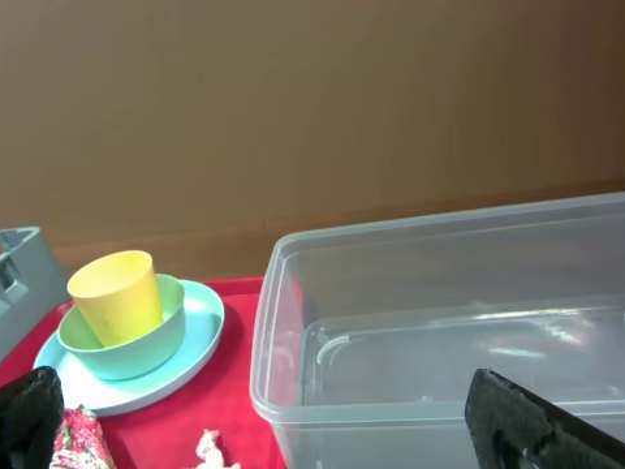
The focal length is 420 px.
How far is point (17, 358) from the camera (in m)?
0.421
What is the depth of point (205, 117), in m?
0.583
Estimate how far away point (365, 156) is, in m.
0.579
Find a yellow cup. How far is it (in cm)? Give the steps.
Pixel: (113, 288)
Edges: (81, 311), (156, 284)
Size in pixels = √((156 − 81)² + (311 − 284)²) = 80 px
Physical size ≈ 6.4 cm
Depth = focal length × physical size ÷ size in pixels = 420 × 6.4 ÷ 80 = 33.6 cm
